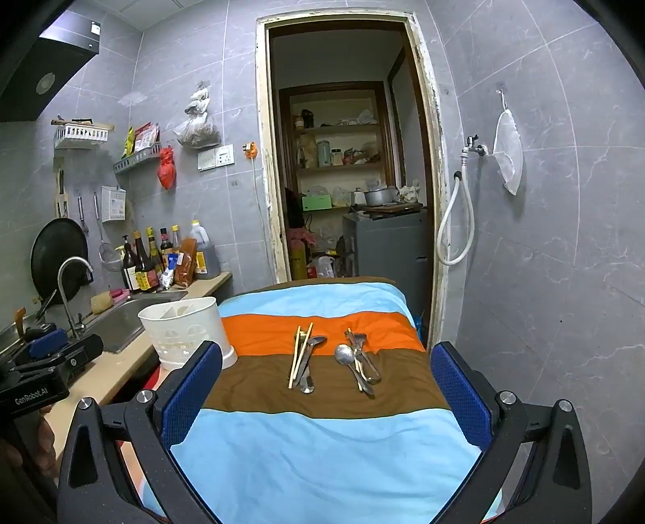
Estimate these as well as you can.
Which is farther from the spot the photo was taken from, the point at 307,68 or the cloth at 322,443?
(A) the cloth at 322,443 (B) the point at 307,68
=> B
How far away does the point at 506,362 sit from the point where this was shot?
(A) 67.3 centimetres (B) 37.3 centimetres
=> A
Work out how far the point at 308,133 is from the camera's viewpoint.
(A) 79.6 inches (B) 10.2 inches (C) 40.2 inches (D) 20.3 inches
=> A
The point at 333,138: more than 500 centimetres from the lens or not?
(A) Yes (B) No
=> B
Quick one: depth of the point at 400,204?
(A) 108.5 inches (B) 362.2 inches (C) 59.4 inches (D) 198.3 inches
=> C
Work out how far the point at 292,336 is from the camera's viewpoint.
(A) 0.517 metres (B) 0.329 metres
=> A
